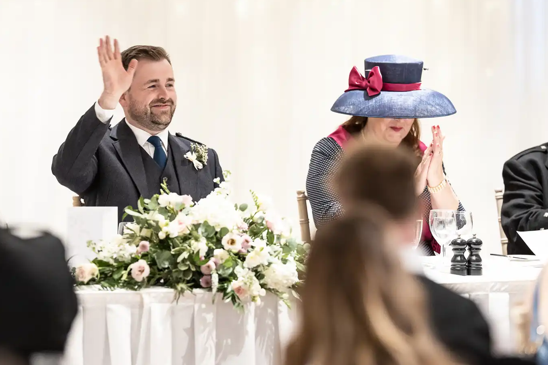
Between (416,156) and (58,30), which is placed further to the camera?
(58,30)

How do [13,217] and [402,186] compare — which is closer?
[402,186]

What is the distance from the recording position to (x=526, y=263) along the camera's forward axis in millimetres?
7317

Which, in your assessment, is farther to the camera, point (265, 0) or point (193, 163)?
point (265, 0)

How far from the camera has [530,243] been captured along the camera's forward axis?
282 inches

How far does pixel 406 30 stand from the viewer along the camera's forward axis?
1288 cm

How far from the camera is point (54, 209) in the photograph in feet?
39.1

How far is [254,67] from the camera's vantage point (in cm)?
1250

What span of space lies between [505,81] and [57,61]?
331 centimetres

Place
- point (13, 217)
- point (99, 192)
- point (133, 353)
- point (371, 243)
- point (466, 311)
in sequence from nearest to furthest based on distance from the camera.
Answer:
point (371, 243)
point (466, 311)
point (133, 353)
point (99, 192)
point (13, 217)

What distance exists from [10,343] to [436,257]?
12.1 ft

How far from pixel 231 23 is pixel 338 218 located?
9485mm

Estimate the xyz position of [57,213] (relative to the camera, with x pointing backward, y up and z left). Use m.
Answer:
(-11.94, -0.21, 1.45)

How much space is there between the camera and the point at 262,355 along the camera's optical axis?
6.24m

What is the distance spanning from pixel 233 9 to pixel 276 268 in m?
6.57

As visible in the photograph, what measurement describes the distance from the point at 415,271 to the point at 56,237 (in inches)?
44.6

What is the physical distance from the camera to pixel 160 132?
847 cm

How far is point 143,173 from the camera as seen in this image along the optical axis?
8293mm

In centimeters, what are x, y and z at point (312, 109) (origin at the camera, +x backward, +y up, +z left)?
(-1262, 51, -28)

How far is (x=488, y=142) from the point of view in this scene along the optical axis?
13024 millimetres

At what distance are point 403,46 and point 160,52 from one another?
180 inches

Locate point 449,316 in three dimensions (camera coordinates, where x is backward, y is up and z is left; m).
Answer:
(-3.42, -0.26, -0.34)

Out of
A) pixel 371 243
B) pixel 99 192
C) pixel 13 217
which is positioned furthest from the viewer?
pixel 13 217
